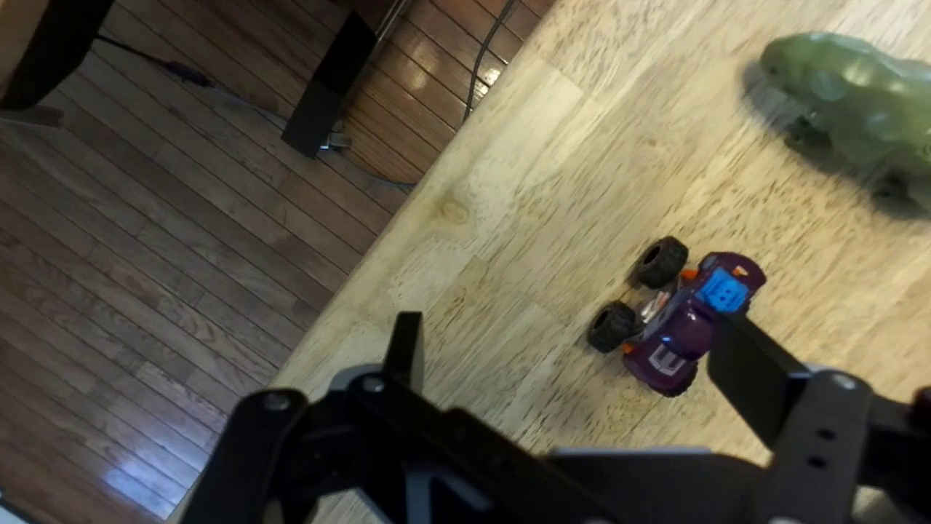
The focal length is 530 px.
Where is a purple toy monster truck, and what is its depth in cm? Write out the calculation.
Location: (660, 337)
Edge pixels: (629, 369), (717, 252)
Span in pixels = √((717 - 629)² + (369 - 252)²) = 146 px
Actual span ≈ 6.6 cm
Distance = focal length · actual span / span in pixels = 530 · 6.6 / 146 = 24.0 cm
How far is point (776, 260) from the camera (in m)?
0.276
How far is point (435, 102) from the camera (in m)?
1.136
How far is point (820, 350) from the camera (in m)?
0.285
